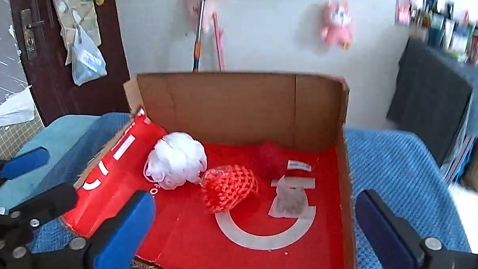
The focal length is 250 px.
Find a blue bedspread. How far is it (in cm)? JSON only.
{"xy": [394, 164], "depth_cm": 36.9}
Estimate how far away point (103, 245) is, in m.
0.063
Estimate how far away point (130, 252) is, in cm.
7.8
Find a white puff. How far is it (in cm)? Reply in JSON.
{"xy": [176, 160], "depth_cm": 32.9}
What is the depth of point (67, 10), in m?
0.926
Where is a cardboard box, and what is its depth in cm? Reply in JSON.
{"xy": [238, 100], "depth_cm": 38.9}
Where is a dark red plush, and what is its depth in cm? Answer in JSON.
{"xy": [272, 156], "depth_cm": 36.6}
